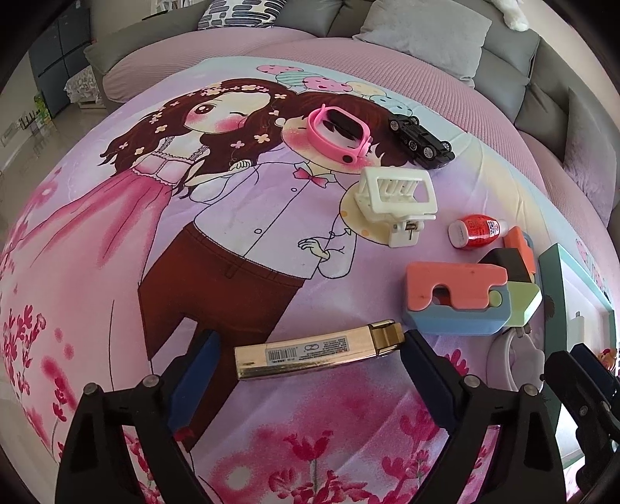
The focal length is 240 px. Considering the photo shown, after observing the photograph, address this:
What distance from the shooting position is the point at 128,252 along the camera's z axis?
11.9cm

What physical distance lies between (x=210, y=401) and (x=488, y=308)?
0.15 metres

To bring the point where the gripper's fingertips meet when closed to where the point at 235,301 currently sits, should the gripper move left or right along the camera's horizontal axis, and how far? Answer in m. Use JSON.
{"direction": "left", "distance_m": 0.038}

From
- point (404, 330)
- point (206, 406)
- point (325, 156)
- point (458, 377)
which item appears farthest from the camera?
point (325, 156)

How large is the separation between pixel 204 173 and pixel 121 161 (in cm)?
10.1

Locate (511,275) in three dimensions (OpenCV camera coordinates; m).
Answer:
(0.143, 0.006, 0.123)

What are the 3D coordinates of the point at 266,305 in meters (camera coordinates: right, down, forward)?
(-0.022, 0.020, 0.121)

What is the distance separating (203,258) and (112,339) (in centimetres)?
7.6

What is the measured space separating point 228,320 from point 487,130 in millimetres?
510

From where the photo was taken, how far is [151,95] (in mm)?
203

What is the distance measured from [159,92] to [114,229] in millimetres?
234

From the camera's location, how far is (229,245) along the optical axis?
0.433 feet

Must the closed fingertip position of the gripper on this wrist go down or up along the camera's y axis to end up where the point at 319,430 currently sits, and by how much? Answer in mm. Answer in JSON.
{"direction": "down", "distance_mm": 46}

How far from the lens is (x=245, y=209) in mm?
145

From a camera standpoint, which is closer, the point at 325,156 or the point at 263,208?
the point at 263,208

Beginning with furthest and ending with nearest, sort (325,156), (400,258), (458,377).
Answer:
(325,156) → (400,258) → (458,377)

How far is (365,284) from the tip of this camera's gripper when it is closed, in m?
0.04

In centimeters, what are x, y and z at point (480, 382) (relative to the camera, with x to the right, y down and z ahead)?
(6.3, 4.2, 6.3)

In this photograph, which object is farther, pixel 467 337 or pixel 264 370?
pixel 467 337

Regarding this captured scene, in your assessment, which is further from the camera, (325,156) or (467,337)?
(325,156)

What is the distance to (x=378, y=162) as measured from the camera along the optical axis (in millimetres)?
181

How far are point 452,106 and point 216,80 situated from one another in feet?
1.30

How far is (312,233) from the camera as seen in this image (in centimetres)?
14.4

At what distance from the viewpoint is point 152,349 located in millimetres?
101

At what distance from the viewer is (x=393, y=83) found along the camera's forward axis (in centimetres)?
30.7

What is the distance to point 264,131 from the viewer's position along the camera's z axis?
179 mm

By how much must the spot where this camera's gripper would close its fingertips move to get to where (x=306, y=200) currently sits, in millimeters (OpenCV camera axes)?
(-2, -79, 25)
